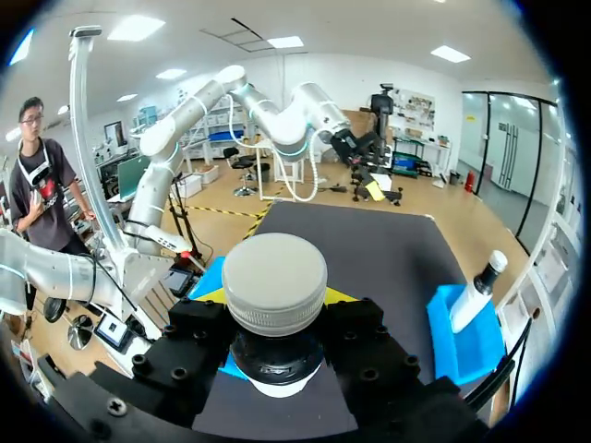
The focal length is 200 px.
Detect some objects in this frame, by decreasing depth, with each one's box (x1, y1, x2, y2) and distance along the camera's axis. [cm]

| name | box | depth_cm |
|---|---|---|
| white storage bin | [217, 113, 229, 125] | 404.8 |
| blue plastic tray | [209, 130, 244, 141] | 403.0 |
| cardboard box | [343, 110, 375, 137] | 352.8 |
| cardboard box | [404, 127, 423, 138] | 346.8 |
| white storage bin | [197, 165, 219, 185] | 303.7 |
| white storage bin | [171, 174, 202, 198] | 267.4 |
| black stool | [223, 148, 257, 197] | 260.5 |
| black tripod | [168, 173, 202, 268] | 135.3 |

